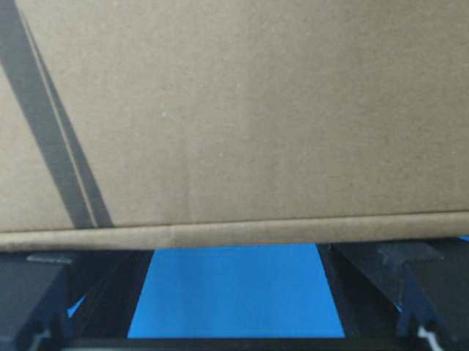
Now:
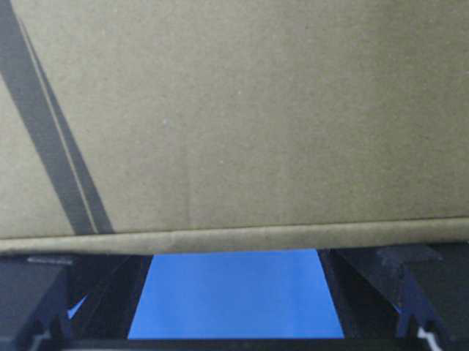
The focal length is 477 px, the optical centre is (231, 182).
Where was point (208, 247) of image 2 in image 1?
moved
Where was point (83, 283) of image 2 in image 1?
on the gripper
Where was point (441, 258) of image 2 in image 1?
on the gripper
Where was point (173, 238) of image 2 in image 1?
moved
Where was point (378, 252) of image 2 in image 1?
on the gripper
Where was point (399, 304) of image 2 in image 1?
on the gripper
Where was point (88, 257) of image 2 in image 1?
on the gripper
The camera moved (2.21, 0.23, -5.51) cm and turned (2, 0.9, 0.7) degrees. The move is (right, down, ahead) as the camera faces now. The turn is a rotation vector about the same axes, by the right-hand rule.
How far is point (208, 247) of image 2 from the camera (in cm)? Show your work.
In image 1: it moved, so can't triangulate
Depth ≈ 9.7 cm
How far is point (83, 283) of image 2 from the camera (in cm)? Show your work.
In image 1: it moves with the camera, so can't triangulate
Depth ≈ 9.9 cm
